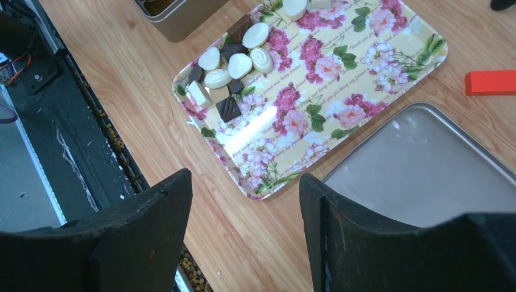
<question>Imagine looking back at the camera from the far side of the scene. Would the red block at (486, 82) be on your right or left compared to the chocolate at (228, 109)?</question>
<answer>left</answer>
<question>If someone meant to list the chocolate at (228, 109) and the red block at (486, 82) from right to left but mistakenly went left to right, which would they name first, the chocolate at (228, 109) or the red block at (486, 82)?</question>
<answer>the chocolate</answer>
